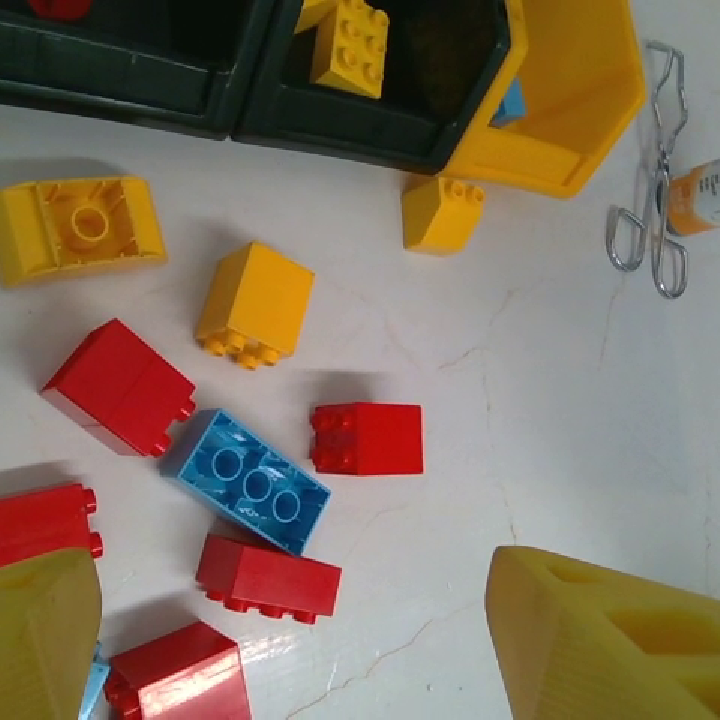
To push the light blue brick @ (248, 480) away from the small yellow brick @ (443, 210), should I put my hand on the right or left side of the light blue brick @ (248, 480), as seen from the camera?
Right.

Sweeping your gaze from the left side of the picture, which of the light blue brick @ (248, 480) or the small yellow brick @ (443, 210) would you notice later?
The small yellow brick.

